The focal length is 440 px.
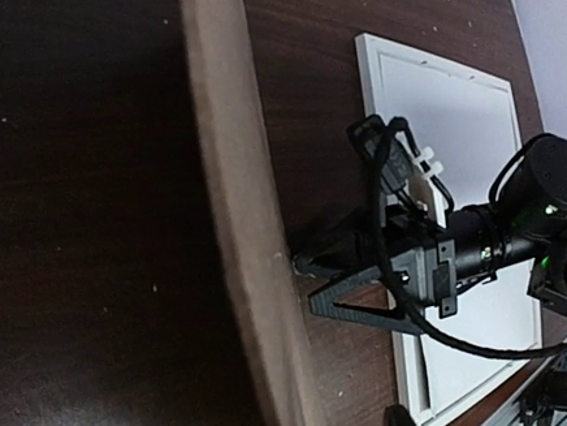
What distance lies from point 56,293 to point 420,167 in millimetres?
253

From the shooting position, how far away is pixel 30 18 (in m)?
0.253

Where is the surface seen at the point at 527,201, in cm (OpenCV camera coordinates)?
(16.3, -0.7, 26.2)

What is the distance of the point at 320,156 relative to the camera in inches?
15.31

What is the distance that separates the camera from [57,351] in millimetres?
249

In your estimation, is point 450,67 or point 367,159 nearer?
point 367,159

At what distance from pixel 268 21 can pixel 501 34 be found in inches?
20.03

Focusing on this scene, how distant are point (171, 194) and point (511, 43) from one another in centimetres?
68.9

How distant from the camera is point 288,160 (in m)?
0.367

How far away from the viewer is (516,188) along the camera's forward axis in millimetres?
270

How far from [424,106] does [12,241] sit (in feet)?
1.429

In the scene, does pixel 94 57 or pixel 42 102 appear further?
pixel 94 57

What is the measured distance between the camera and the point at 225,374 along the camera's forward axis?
1.029 ft

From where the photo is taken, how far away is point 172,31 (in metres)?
0.316

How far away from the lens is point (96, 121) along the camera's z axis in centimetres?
27.9

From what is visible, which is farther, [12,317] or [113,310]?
[113,310]

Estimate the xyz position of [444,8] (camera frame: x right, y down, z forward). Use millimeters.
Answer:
(225, -294, 550)
